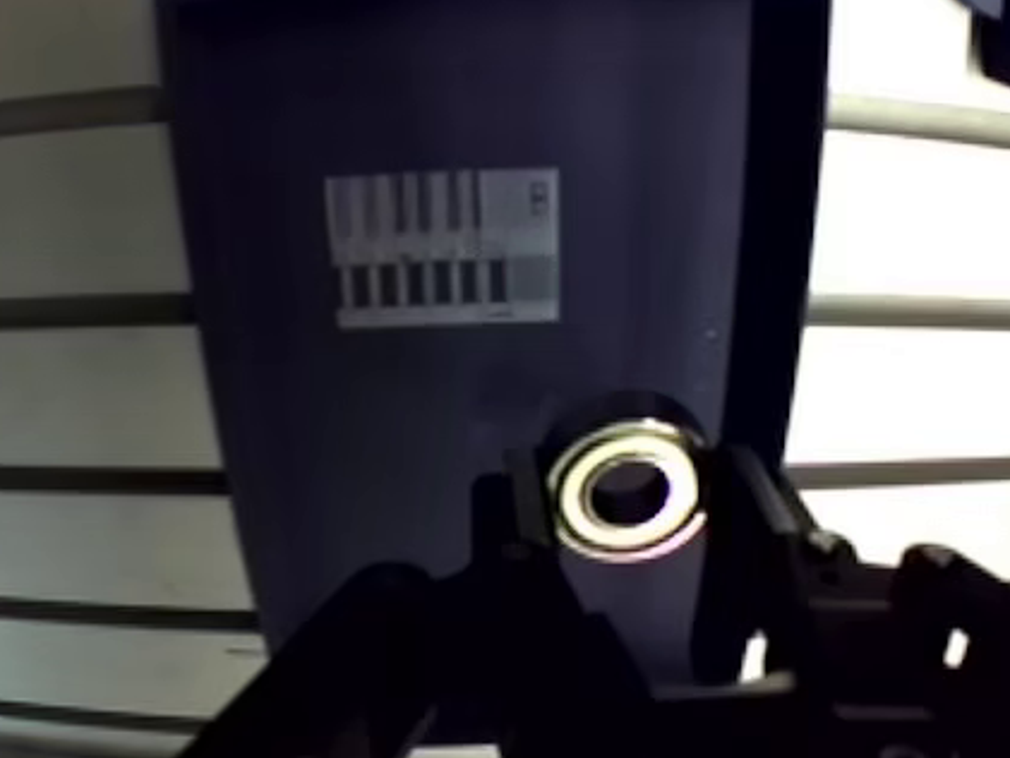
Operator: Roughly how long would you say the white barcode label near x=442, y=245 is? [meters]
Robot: 0.051
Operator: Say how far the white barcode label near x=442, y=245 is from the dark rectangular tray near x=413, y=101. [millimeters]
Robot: 33
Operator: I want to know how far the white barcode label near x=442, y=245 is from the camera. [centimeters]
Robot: 20.0
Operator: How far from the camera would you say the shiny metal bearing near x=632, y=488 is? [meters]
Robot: 0.182
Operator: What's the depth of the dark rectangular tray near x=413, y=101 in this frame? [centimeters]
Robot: 18.5
